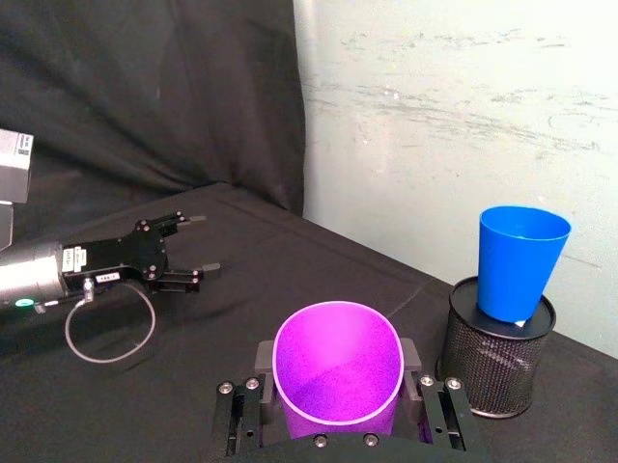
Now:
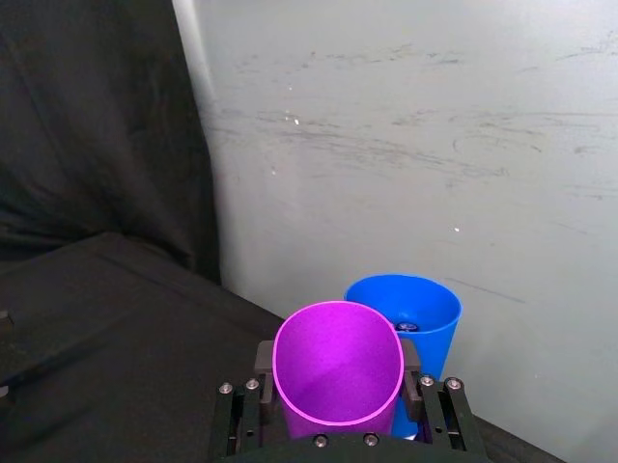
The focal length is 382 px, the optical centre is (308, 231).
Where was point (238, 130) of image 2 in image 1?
[336, 102]
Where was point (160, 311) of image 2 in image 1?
[284, 243]
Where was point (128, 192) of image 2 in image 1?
[245, 149]
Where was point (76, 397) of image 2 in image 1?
[236, 293]
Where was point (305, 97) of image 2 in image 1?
[408, 74]
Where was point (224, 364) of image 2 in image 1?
[346, 282]
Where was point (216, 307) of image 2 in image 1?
[330, 244]
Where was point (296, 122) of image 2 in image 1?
[396, 96]
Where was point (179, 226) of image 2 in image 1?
[280, 183]
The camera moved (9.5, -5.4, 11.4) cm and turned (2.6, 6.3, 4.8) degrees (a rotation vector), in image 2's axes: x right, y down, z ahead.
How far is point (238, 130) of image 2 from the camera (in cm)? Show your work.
In image 1: (336, 102)
Lens distortion: small
Without the rotation = (336, 102) rotated by (-2.6, -6.3, -4.8) degrees = (284, 121)
Parallax in x = 284 - 238 = 46 px
Pixels from centre = 284 - 308 = -24 px
Depth = (focal length × move right - pixels from centre × move ahead) / parallax = (382 × 9.5 - (-24) × 11.4) / 46 = (3629 - (-273.6)) / 46 = 3902.6 / 46 = 84.8 cm
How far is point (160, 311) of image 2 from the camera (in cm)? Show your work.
In image 1: (284, 243)
Lens distortion: small
Without the rotation = (284, 243) rotated by (-2.6, -6.3, -4.8) degrees = (243, 264)
Parallax in x = 243 - 160 = 83 px
Pixels from centre = 243 - 308 = -65 px
Depth = (focal length × move right - pixels from centre × move ahead) / parallax = (382 × 9.5 - (-65) × 11.4) / 83 = (3629 - (-741)) / 83 = 4370 / 83 = 52.7 cm
